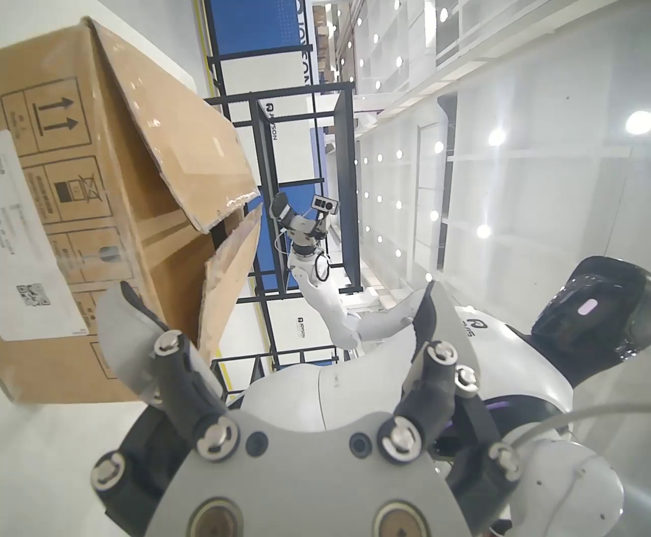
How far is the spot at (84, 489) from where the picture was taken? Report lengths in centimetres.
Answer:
22.1 centimetres.
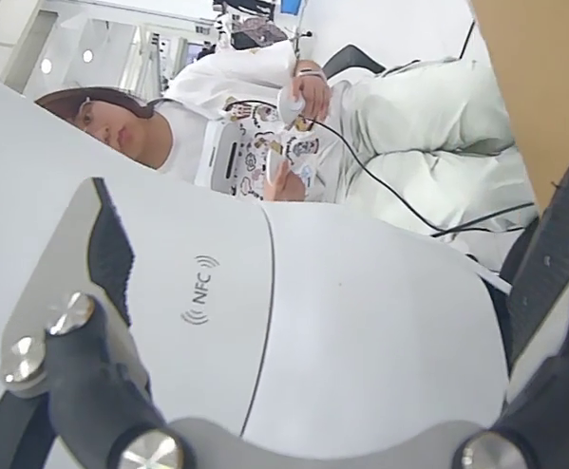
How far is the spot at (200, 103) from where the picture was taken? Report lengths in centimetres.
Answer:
101.5 centimetres.
